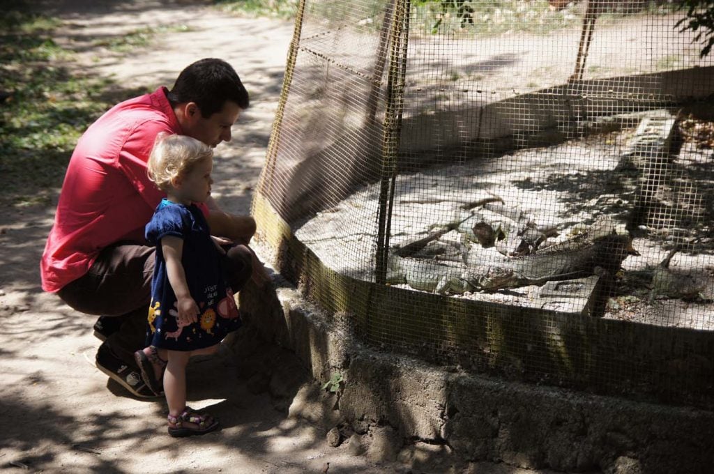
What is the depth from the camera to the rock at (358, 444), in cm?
313.9
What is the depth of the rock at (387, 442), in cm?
310.9
